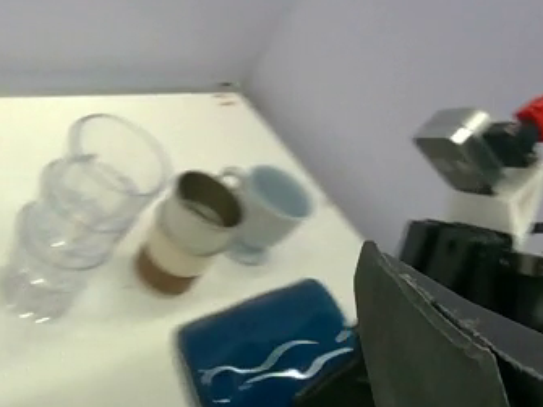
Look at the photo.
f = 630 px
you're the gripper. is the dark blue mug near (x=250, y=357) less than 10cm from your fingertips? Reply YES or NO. NO
